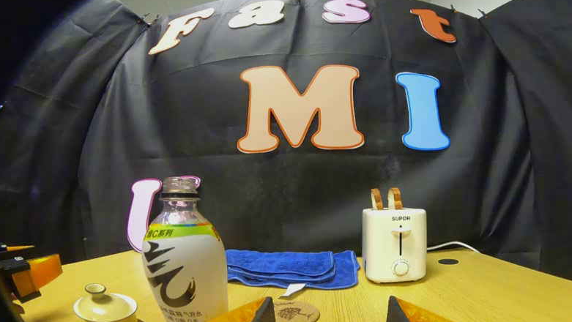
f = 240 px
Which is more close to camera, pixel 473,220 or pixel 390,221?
pixel 390,221
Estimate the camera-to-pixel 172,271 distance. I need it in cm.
12.4 cm
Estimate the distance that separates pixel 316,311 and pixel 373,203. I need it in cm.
31.5 cm
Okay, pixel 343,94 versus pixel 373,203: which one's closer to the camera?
pixel 373,203
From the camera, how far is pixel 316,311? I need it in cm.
32.0 cm
